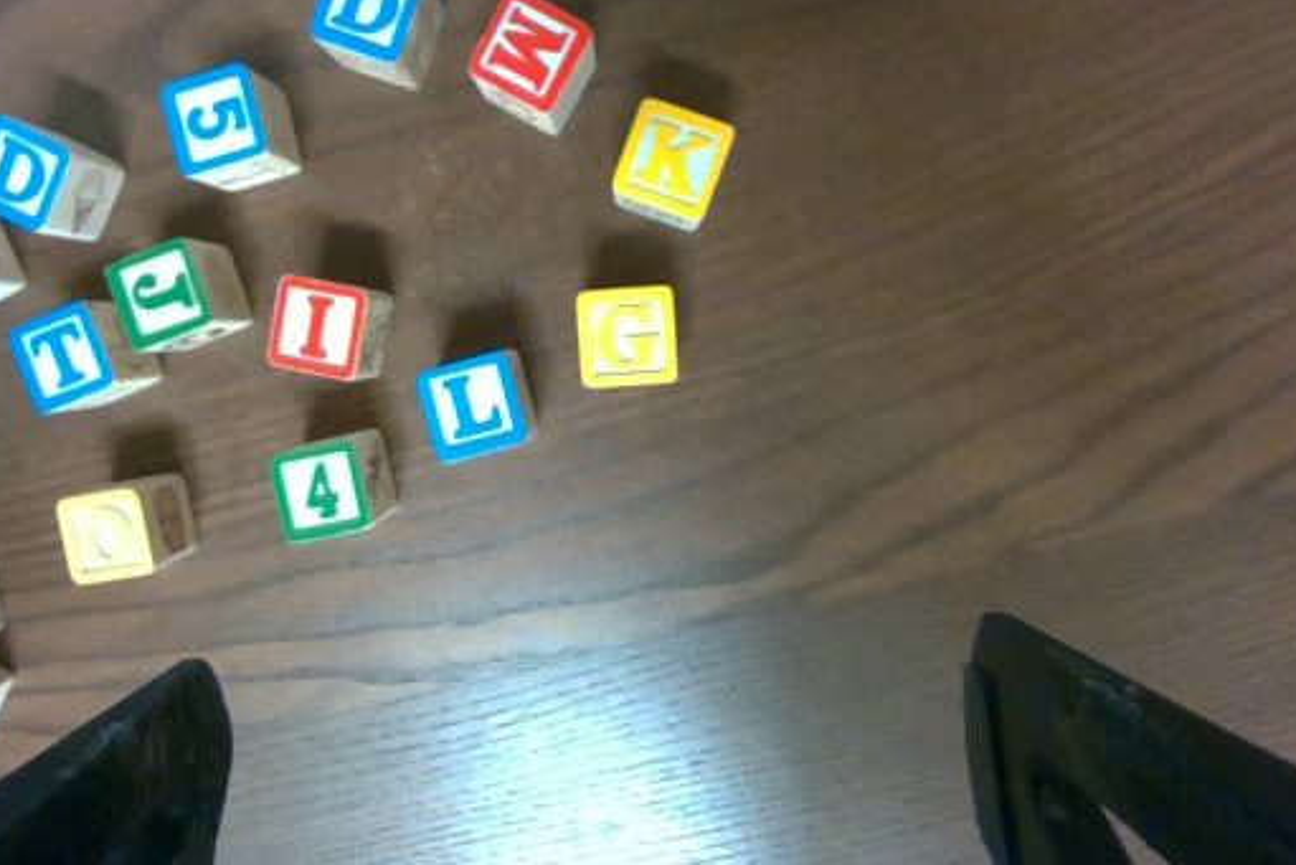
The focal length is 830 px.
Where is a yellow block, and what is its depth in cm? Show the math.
Location: (625, 315)
Edges: (578, 340), (674, 334)
Apparent span = √((674 - 578)² + (340 - 334)²) = 96 px
Real span ≈ 3.0 cm
Depth = focal length × real span / apparent span = 830 × 3.0 / 96 = 25.9 cm
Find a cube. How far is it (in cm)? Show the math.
Location: (46, 181)
Edges: (23, 229), (62, 138)
Apparent span = √((62 - 23)² + (229 - 138)²) = 99 px
Real span ≈ 3.3 cm
Depth = focal length × real span / apparent span = 830 × 3.3 / 99 = 27.7 cm
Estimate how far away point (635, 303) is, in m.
0.258
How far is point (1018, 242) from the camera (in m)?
0.278
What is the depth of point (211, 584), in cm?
30.9
